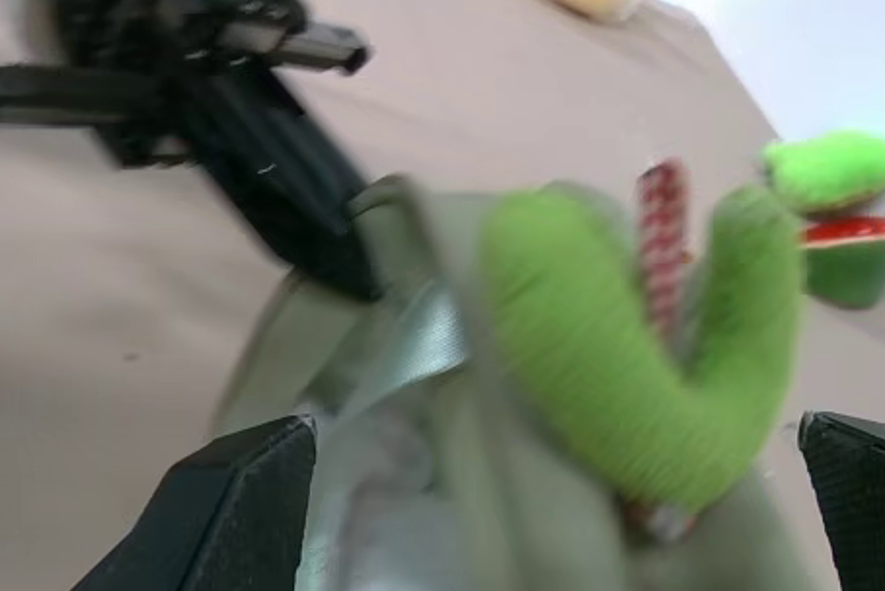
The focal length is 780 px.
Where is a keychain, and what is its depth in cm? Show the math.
Location: (630, 357)
Opposite edges: (502, 353), (795, 350)
Apparent size = sqrt((795 - 502)^2 + (353 - 350)^2) = 293 px
Actual size: about 5.3 cm
Distance = focal length * actual size / apparent size = 780 * 5.3 / 293 = 14.1 cm
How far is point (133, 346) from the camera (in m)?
0.276
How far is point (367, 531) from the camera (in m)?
0.170
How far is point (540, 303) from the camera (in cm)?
13.0
